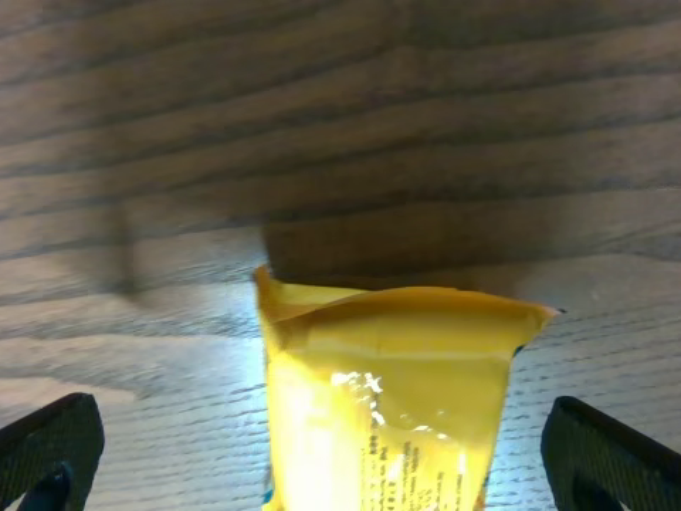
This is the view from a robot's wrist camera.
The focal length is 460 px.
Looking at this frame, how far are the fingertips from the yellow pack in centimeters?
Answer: 2.0 cm
